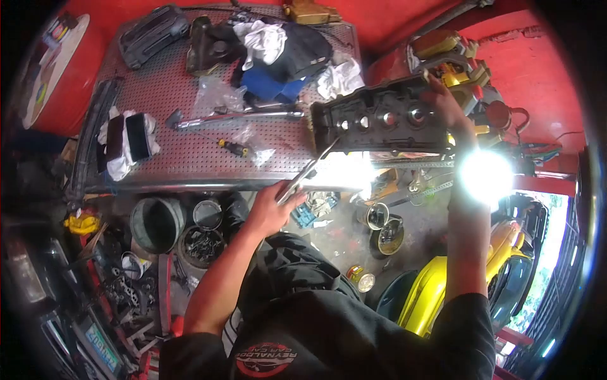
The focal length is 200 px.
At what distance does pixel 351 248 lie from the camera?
1493 mm

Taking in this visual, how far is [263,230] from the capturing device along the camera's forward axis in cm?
33.2

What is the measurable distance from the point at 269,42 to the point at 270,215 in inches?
19.08

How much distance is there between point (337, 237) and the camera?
143.6 centimetres

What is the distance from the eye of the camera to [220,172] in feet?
1.931

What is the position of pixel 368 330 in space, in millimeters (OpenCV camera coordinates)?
(105, 192, 216)

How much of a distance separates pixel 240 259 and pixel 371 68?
98.2 cm

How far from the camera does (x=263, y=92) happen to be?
1.926 ft

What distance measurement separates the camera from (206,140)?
58.0 centimetres

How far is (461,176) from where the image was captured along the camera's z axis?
257 millimetres

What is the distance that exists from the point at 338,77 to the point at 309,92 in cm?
13.0

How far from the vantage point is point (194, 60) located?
19.26 inches

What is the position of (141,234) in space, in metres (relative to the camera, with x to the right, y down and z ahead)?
(-0.860, 0.211, 0.820)

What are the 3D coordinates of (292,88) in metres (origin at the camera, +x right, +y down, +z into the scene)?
(-0.009, -0.364, 0.586)

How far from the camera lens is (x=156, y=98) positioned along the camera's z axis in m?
0.504

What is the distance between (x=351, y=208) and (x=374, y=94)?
1.105 metres
